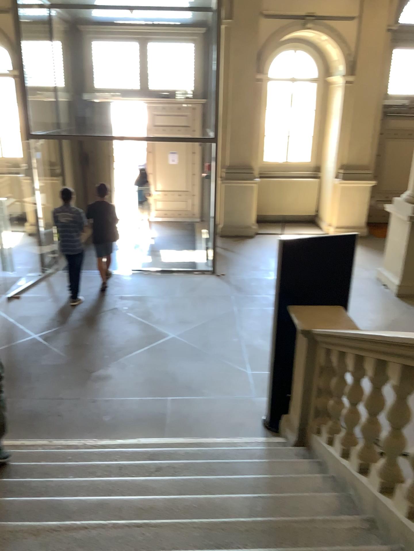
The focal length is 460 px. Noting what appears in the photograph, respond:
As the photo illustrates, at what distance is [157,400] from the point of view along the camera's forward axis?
4.66 meters

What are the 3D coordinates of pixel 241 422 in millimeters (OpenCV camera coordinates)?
(331, 1428, 4312)

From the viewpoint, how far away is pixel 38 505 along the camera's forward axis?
101 inches

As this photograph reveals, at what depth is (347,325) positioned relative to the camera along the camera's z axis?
343 cm

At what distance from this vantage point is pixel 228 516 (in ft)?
7.82

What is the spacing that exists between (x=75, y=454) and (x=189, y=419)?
121cm

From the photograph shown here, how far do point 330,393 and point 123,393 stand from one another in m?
2.30

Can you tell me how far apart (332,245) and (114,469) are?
95.0 inches

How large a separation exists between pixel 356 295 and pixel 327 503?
1.97 m

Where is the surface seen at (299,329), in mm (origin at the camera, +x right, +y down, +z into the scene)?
(722, 462, 3555)

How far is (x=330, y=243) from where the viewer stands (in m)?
3.88

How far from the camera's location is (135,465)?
3254 millimetres

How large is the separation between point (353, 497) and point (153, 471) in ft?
4.24

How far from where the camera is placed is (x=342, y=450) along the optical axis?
3.09m

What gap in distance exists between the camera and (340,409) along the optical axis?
3168mm

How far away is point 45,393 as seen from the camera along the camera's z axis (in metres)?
4.82

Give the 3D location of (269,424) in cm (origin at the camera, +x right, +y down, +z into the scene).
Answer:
(59, 143, 427)
